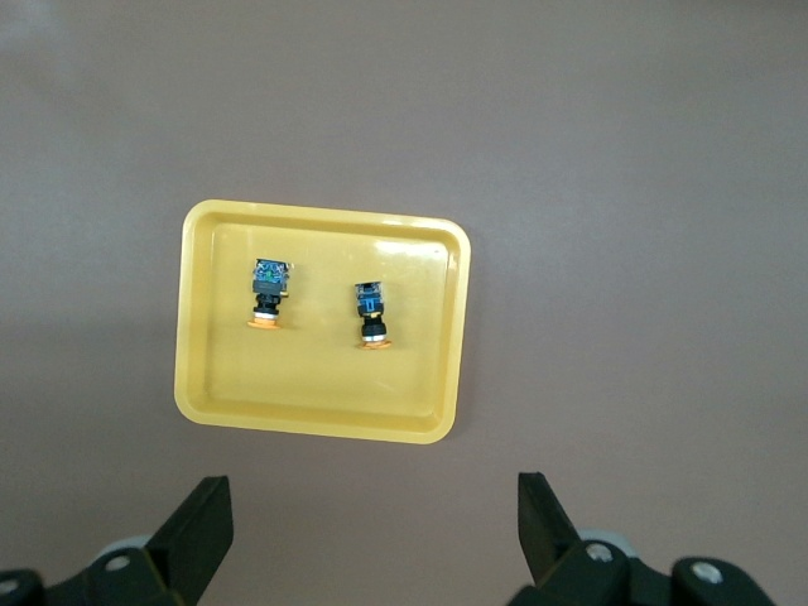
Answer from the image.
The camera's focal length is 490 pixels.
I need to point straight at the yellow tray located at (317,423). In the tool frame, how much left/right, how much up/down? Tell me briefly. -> Go 9.1 cm left and 12.8 cm down.
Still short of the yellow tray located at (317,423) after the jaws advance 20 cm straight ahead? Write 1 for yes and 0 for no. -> 1
